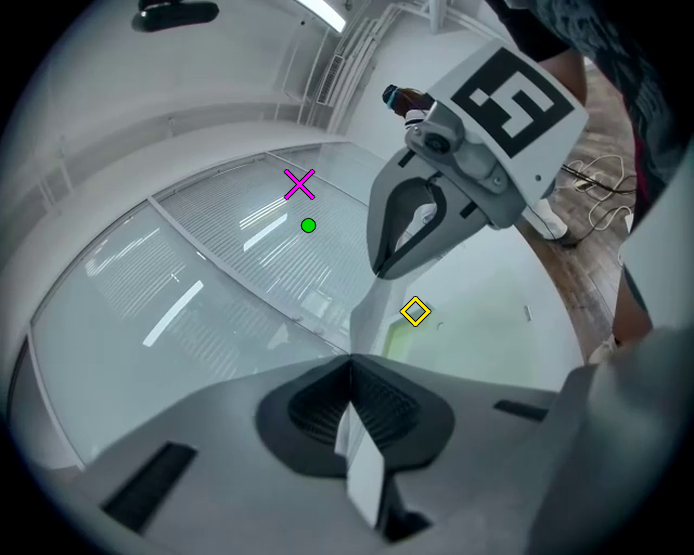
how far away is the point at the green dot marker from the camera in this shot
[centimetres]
95.6 cm.
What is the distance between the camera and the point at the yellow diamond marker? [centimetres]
54.7 cm.
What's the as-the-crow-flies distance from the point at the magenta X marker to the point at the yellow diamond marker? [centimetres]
123.5 cm.
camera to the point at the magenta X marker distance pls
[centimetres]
118.6 cm.
